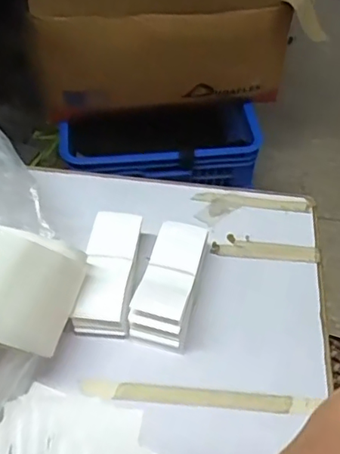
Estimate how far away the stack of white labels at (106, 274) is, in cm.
35.0
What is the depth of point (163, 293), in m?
0.333
